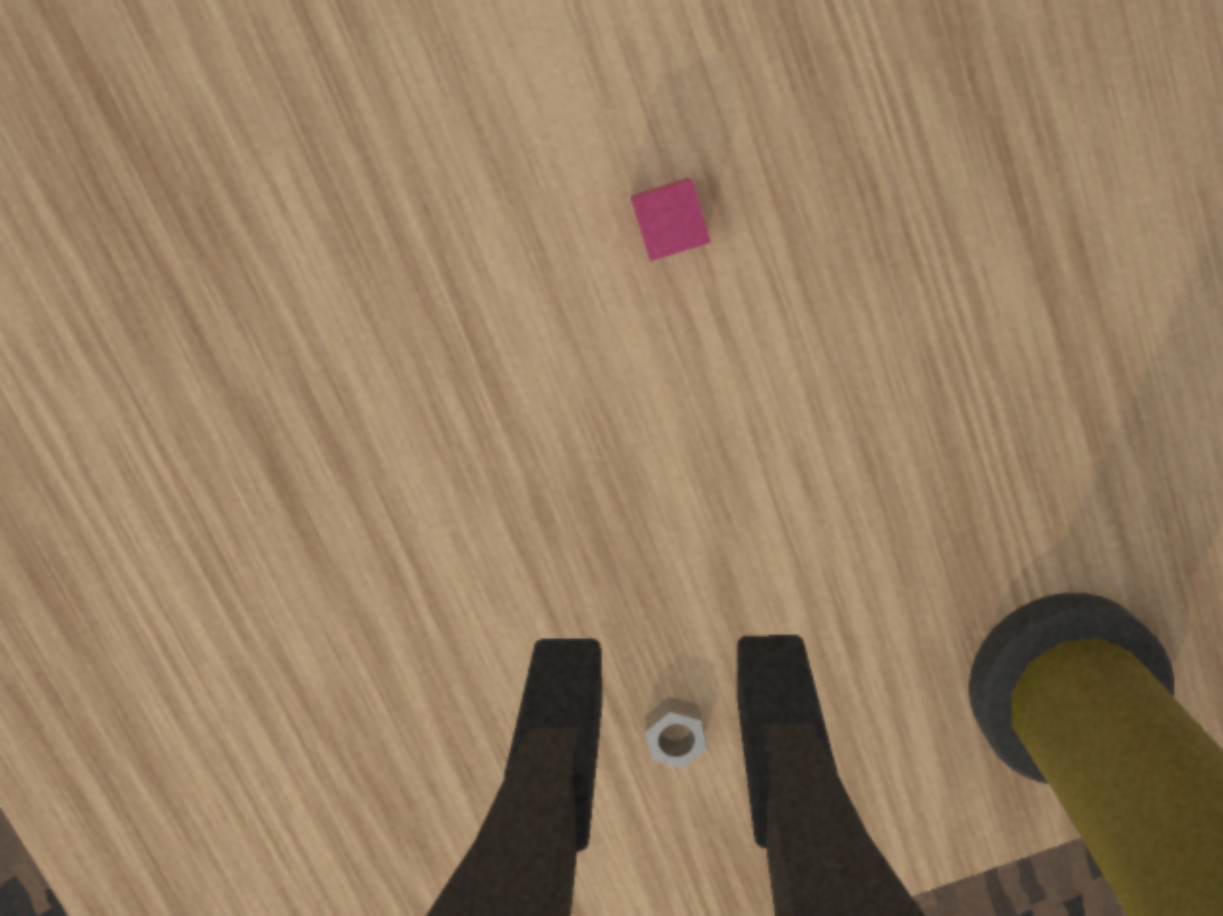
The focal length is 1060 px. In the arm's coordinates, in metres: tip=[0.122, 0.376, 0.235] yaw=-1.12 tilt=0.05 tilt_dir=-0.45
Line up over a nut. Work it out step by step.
Nut: pixel (674, 748)
Where the gripper would land: (640, 326)
Gap right in the picture ≈ 0.011 m
Gap up in the picture ≈ -0.198 m
Picture right, in the arm's axes = (cos(yaw), sin(yaw)) = (cos(-1.12), sin(-1.12)) = (0.436, -0.900)
Picture up, in the arm's axes = (-sin(yaw), cos(yaw)) = (0.900, 0.436)
Move = gap right × picture right + gap up × picture up = 0.011 × (0.436, -0.900) + (-0.198) × (0.900, 0.436) = (-0.173, -0.096) m
Target = tip + move = (0.122, 0.376) + (-0.173, -0.096) = (-0.051, 0.280) m
Distance to move = √((-0.173)² + (-0.096)²) = 0.198 m
Lined up already (within 0.02 m)? 0.198 ≥ 0.02, so no
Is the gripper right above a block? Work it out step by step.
Block: pixel (670, 218)
Where the gripper would land: (640, 326)
Gap right in the picture ≈ 0.011 m
Gap up in the picture ≈ 0.047 m
Picture right, in the arm's axes = (cos(yaw), sin(yaw)) = (cos(-1.12), sin(-1.12)) = (0.436, -0.900)
Picture up, in the arm's axes = (-sin(yaw), cos(yaw)) = (0.900, 0.436)
Move = gap right × picture right + gap up × picture up = 0.011 × (0.436, -0.900) + 0.047 × (0.900, 0.436) = (0.047, 0.011) m
Target = tip + move = (0.122, 0.376) + (0.047, 0.011) = (0.169, 0.387) m
Distance to move = √(0.047² + 0.011²) = 0.048 m
Lined up (within 0.02 m)? 0.048 ≥ 0.02, so no
